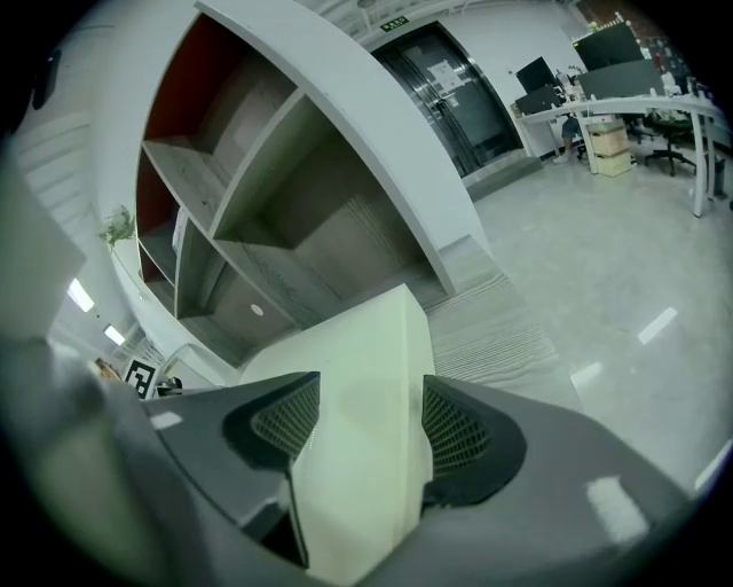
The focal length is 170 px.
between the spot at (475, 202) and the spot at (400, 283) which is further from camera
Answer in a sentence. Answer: Of the spot at (475, 202) and the spot at (400, 283), the camera is farther from the spot at (475, 202).
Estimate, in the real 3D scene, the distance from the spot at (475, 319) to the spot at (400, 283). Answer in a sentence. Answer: In the real scene, the spot at (475, 319) and the spot at (400, 283) are separated by 6.2 inches, point to point.
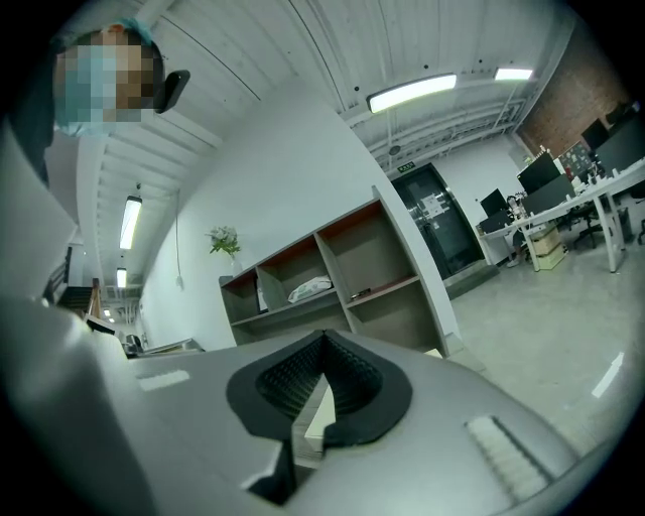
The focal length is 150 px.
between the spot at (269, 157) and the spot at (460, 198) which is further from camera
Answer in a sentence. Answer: Of the spot at (269, 157) and the spot at (460, 198), the camera is farther from the spot at (460, 198).
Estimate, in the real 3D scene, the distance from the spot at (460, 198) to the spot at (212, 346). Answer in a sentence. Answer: In the real scene, the spot at (460, 198) and the spot at (212, 346) are separated by 176.3 inches, point to point.
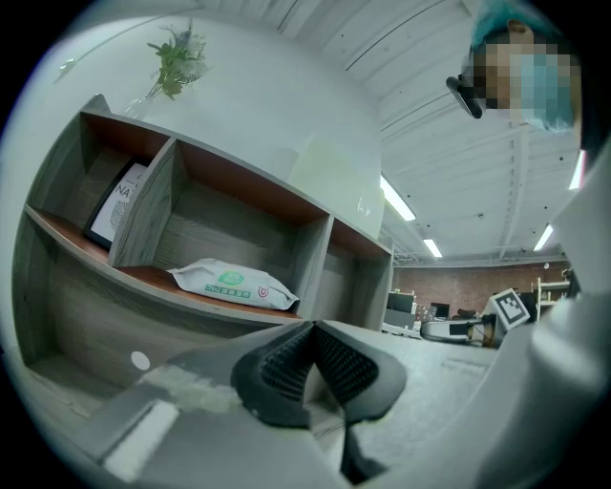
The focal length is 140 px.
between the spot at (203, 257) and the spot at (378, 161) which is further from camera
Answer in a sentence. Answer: Of the spot at (203, 257) and the spot at (378, 161), the camera is farther from the spot at (378, 161).
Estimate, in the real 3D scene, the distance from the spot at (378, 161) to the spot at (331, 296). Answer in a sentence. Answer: In the real scene, the spot at (378, 161) and the spot at (331, 296) are separated by 30.1 inches, point to point.
